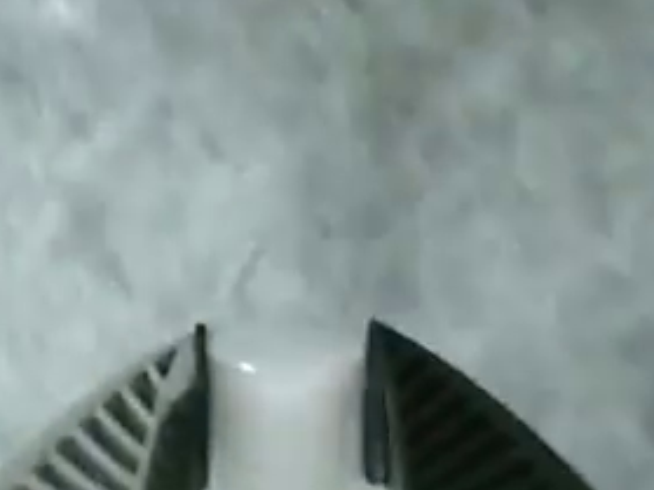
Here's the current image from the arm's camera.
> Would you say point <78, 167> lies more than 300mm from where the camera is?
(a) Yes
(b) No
b
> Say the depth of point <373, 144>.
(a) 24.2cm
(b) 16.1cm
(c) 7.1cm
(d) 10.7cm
b
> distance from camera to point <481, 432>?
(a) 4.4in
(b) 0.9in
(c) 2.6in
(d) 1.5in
a
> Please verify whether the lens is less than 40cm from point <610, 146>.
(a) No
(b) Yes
b
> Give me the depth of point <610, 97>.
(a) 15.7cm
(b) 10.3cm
a
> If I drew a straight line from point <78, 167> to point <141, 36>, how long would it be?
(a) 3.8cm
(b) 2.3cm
b
